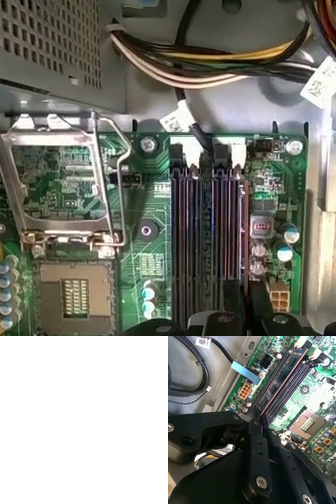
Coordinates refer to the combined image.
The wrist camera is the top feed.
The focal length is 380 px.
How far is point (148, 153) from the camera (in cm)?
18.8
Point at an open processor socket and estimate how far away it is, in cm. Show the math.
Position in the image: (76, 290)
Endpoints: (76, 262), (76, 335)
Apparent span = 335 - 262 = 73 px
Real span: about 4.0 cm
Depth = focal length * real span / apparent span = 380 * 4.0 / 73 = 20.8 cm
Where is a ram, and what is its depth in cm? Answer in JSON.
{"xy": [243, 241], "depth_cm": 18.8}
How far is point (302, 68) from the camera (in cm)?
18.3
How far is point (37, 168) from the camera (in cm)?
18.8
